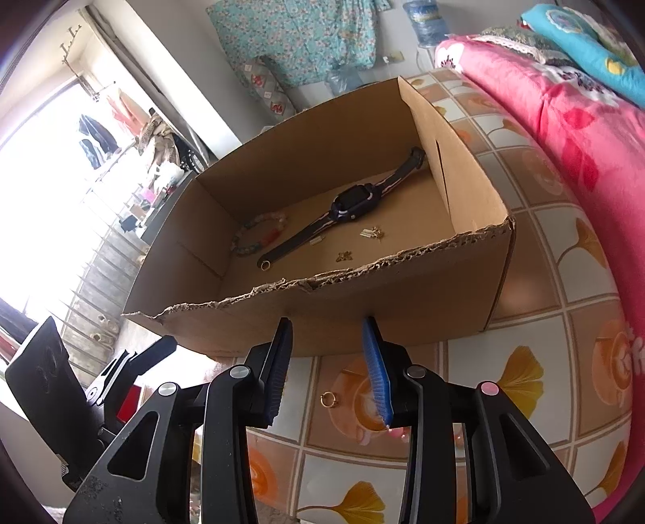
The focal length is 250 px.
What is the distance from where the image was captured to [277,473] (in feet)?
0.451

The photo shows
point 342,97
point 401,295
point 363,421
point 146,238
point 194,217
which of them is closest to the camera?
point 401,295

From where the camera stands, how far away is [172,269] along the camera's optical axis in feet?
0.786

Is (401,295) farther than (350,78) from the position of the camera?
No

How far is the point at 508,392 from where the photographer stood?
0.106 meters

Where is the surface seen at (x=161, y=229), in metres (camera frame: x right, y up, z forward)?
(-0.191, 0.039, 0.231)

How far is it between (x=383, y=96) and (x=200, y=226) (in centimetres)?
26.7

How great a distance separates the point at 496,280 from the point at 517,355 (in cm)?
7.9

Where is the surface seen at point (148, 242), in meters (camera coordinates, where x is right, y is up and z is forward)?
(-1.162, 0.140, 1.262)

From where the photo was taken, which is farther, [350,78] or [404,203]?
[350,78]

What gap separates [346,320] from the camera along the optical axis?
0.385 ft

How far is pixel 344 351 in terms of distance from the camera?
0.550 feet

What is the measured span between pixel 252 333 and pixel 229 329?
0.015 meters

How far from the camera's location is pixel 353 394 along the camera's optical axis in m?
0.157

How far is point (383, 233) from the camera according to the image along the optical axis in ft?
0.737

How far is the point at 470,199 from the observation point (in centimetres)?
11.0

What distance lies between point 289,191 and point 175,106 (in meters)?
1.929
